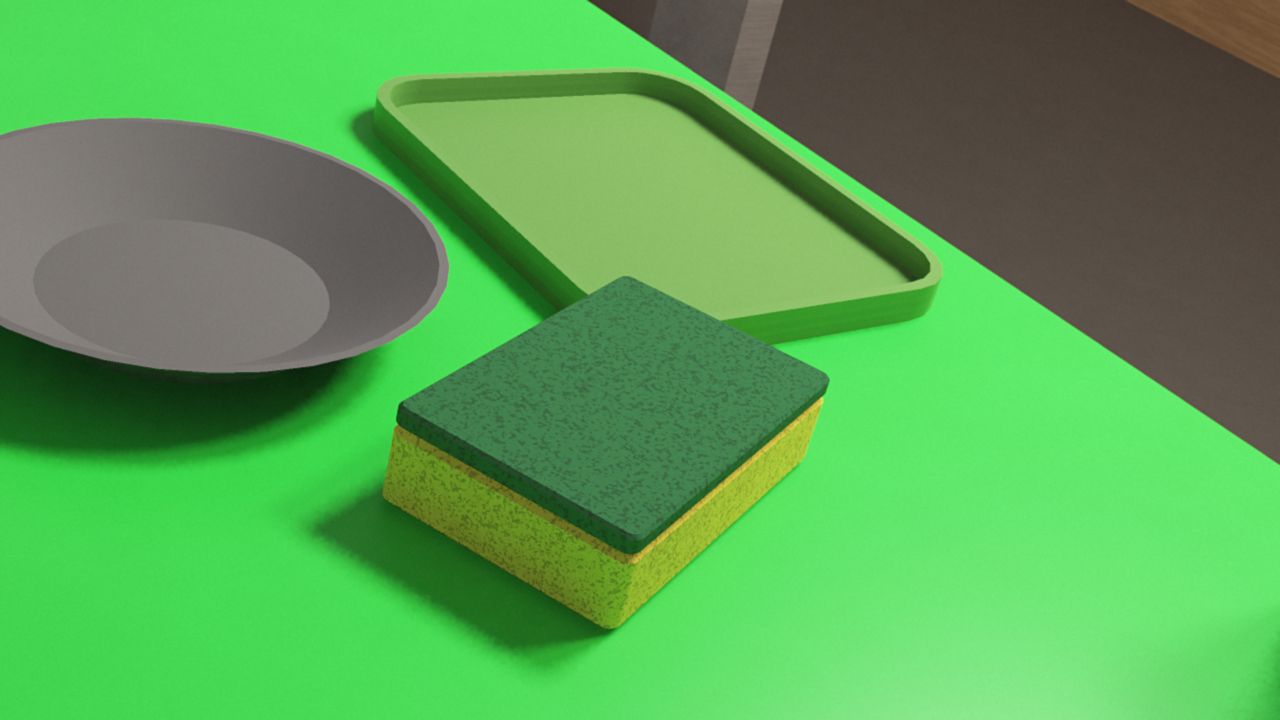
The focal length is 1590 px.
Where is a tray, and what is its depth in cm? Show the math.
Pixel: (653, 198)
Opposite edges: (398, 158), (917, 239)
Size in pixels = sqrt((917 - 398)**2 + (239 - 158)**2) = 525 px
Actual size ~ 19.2 cm
Depth = focal length * actual size / size in pixels = 1590 * 19.2 / 525 = 58.1 cm
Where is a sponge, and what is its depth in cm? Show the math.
Pixel: (604, 445)
Opposite edges: (475, 359), (739, 515)
Size in pixels = sqrt((739 - 475)**2 + (515 - 359)**2) = 307 px
Actual size ~ 8.1 cm
Depth = focal length * actual size / size in pixels = 1590 * 8.1 / 307 = 42.0 cm
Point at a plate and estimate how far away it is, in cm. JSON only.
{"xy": [205, 250], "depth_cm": 48.2}
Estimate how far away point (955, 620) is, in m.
0.415
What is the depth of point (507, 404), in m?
0.400
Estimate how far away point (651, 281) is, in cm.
53.4
